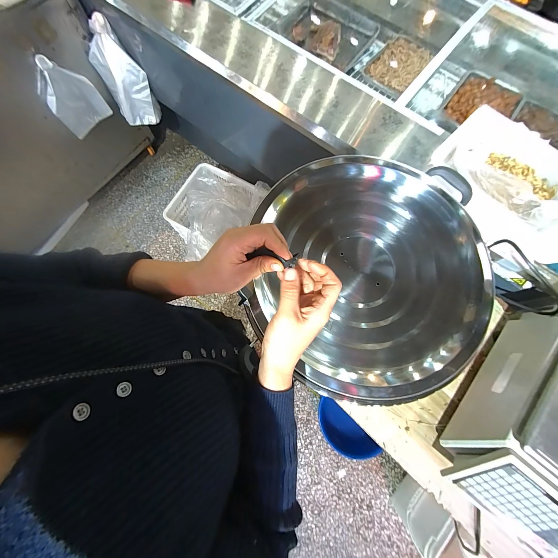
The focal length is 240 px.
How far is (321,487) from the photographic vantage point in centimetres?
115.7

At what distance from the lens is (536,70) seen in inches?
41.12

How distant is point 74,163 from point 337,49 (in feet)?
4.416

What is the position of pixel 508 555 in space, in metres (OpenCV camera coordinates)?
(0.490, 0.591, 0.521)

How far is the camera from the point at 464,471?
1.542 ft

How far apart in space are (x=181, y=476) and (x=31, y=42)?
140.4cm

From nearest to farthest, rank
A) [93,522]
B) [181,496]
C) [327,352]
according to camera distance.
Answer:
[93,522] < [181,496] < [327,352]

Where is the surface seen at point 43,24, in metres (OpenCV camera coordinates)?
(-0.808, -0.877, 0.839)

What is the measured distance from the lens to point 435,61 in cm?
71.8

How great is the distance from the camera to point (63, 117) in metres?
1.023

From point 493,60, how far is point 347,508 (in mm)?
2148

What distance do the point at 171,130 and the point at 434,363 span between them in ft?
6.467

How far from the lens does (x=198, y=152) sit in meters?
1.641

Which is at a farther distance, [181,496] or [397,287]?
[397,287]

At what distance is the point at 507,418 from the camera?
458mm

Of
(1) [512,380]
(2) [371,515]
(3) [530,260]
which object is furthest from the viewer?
(2) [371,515]

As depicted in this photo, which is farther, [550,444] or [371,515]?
[371,515]

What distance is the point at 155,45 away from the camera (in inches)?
39.09

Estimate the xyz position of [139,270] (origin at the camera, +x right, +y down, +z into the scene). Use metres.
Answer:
(-0.181, -0.011, 0.317)

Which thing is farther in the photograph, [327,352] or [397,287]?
[397,287]

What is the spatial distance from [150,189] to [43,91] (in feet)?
2.105

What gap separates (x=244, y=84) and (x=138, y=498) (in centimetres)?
88.0

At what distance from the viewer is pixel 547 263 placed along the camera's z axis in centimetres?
55.6
